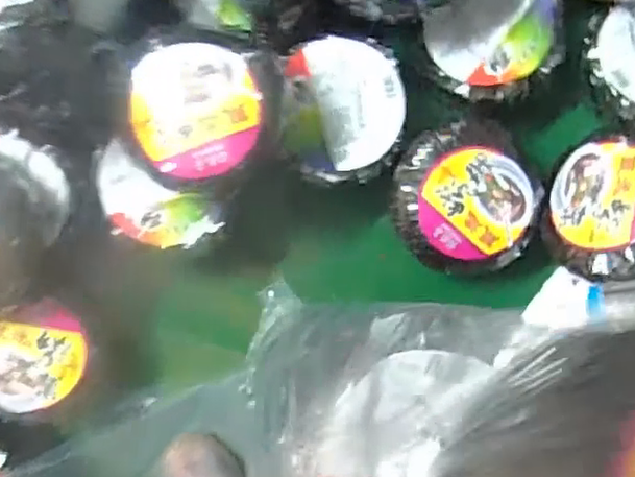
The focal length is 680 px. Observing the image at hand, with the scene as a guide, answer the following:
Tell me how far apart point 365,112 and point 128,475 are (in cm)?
57.2

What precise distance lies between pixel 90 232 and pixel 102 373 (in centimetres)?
18.5

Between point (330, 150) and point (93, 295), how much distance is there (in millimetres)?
342

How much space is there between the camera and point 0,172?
0.734 meters

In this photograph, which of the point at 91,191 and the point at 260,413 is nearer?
the point at 91,191

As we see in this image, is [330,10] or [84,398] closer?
[330,10]

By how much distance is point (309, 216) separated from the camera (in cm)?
86.9

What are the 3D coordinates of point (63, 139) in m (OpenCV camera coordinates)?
(-0.302, -0.117, 0.819)

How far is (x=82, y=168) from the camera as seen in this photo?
82.6 cm

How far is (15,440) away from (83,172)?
33.6 cm

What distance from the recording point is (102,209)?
0.810 m

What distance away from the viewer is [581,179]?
0.808 meters

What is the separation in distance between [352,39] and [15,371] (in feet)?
1.839

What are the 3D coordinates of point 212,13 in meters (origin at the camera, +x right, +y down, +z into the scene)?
(-0.123, -0.264, 0.806)

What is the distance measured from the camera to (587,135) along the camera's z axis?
0.864 m

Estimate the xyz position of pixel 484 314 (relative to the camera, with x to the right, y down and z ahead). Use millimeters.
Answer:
(228, 104, 913)

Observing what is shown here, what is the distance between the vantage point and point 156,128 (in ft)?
2.315

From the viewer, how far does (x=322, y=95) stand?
82.0 centimetres

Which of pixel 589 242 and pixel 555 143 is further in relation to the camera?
pixel 555 143

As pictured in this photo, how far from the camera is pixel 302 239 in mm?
877

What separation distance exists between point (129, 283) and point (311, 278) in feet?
0.756
